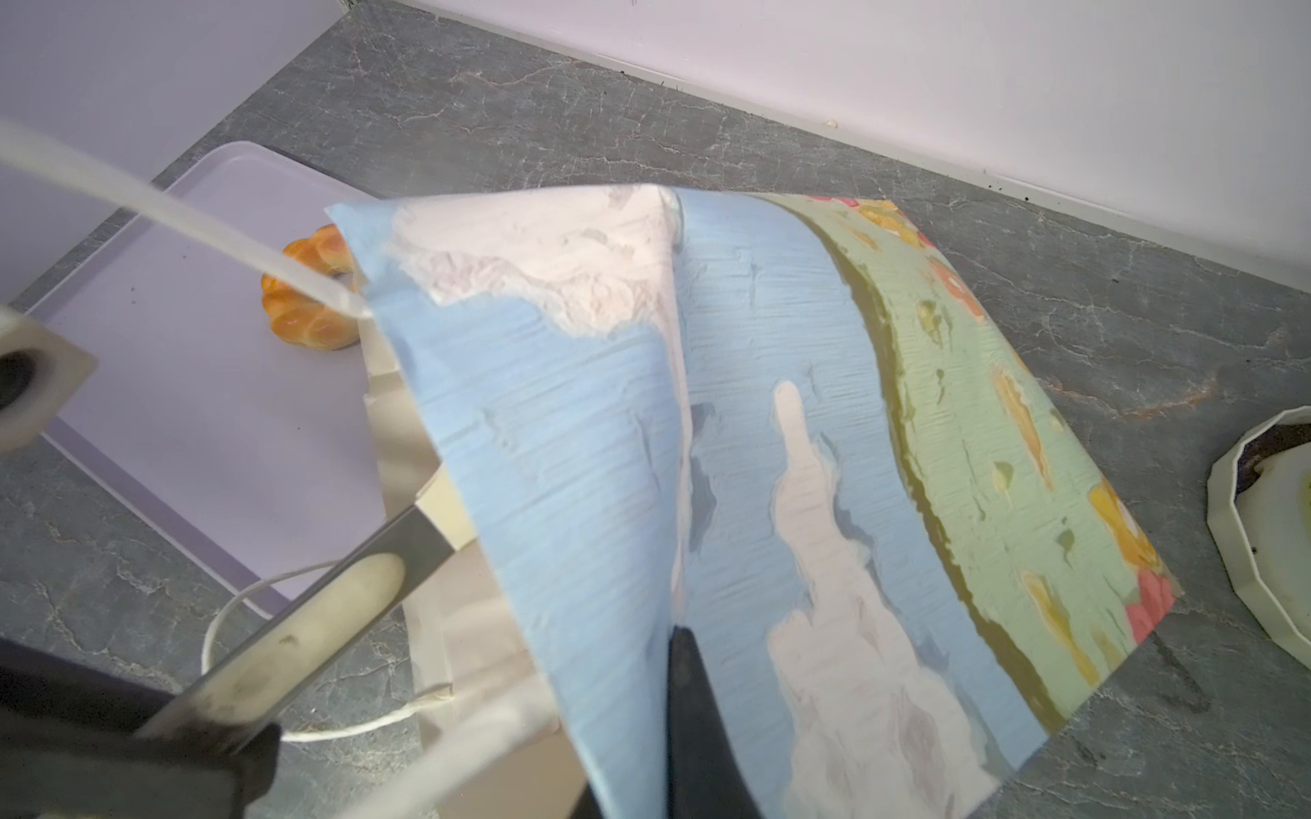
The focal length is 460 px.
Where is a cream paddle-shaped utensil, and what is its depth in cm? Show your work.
Pixel: (234, 701)
Opposite edges: (291, 603), (337, 656)
Apparent span = sqrt((337 - 291)^2 + (656 - 603)^2) = 70 px
Actual span ≈ 1.6 cm
Depth = focal length * actual span / apparent span = 460 * 1.6 / 70 = 10.5 cm
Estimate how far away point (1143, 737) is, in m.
0.242
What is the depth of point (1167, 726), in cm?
24.3
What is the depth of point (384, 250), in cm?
8.0
